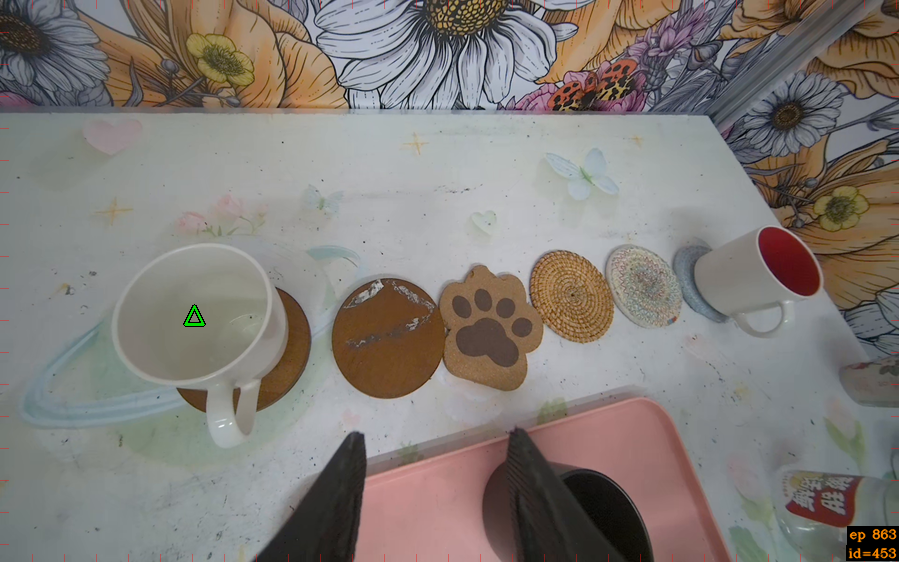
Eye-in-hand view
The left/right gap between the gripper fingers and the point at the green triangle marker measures 18.1 cm left.
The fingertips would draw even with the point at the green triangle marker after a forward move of 13.9 cm.
